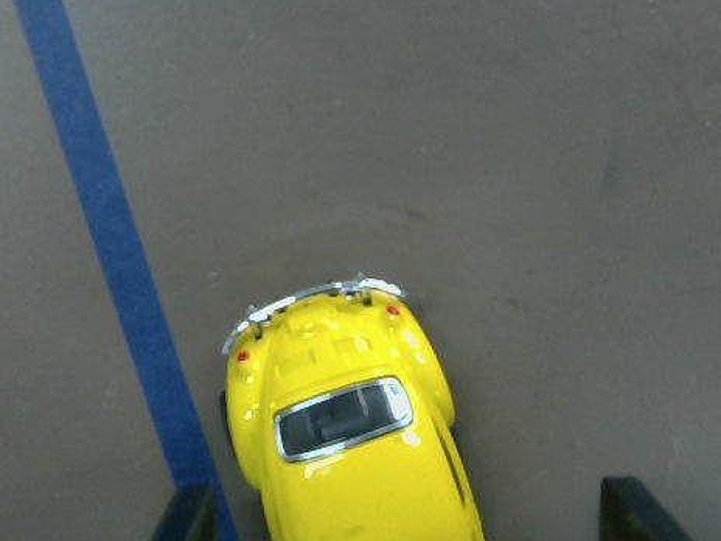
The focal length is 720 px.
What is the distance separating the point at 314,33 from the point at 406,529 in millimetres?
108

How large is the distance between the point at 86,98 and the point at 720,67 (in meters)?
0.15

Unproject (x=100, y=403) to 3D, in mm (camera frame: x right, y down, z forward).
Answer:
(-60, 30, 166)

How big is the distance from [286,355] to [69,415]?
0.185ft

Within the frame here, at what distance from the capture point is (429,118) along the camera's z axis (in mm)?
166

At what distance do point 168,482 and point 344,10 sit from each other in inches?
4.59

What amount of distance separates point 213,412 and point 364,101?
0.08 meters

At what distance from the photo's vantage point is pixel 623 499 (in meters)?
0.15

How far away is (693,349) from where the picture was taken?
0.575 ft

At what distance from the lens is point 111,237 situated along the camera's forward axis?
16.3 centimetres

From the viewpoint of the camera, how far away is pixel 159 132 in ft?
0.53

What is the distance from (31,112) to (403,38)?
8.6 centimetres

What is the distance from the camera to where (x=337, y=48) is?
163 millimetres

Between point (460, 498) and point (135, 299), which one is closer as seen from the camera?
point (460, 498)

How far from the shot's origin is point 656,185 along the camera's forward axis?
0.17 meters

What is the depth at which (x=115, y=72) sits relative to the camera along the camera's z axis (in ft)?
0.53

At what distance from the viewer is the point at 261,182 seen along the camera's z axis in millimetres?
165

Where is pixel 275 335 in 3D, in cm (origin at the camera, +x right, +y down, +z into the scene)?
(-1.8, 1.4, 15.2)

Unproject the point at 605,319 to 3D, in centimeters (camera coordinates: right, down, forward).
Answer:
(5.9, 1.2, 17.3)

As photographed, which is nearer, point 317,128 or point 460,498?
point 460,498
